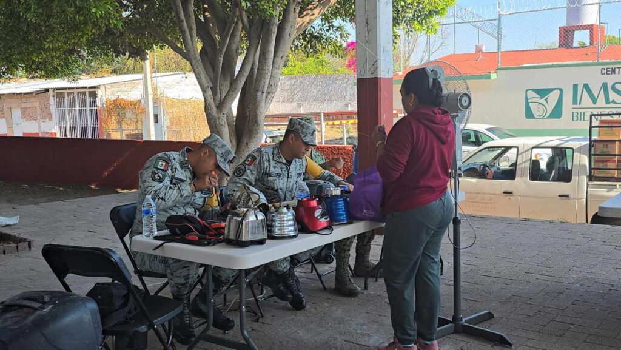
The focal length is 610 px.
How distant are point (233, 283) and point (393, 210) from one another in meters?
1.57

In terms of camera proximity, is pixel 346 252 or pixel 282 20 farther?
pixel 282 20

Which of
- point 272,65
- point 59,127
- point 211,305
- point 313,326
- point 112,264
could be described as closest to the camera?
point 112,264

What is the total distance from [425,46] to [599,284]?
38.3 feet

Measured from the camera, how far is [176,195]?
13.1 feet

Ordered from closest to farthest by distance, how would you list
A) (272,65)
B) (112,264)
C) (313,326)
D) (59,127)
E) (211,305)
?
(112,264) < (211,305) < (313,326) < (272,65) < (59,127)

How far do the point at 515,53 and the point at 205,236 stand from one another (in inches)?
647

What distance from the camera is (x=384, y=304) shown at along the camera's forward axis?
15.7ft

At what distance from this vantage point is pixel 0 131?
1177 inches

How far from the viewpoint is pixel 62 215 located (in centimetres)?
1003

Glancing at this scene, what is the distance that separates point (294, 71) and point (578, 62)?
23005mm

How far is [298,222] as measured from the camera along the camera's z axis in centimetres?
385

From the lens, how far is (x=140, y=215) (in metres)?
4.00

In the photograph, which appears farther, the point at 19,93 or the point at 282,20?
the point at 19,93

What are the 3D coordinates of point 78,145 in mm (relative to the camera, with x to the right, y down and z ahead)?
(-5650, -724, 14867)

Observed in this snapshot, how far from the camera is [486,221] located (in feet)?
26.5

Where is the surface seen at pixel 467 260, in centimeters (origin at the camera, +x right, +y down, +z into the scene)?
(157, 85, 609)

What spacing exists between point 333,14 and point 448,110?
8156 millimetres

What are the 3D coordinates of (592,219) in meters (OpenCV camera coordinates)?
(3.61, 0.57, 7.81)

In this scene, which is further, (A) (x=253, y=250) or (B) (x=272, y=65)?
(B) (x=272, y=65)

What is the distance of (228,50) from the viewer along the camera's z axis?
970 centimetres

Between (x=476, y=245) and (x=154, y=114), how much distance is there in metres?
18.9

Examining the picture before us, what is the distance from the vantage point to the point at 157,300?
3.43 meters
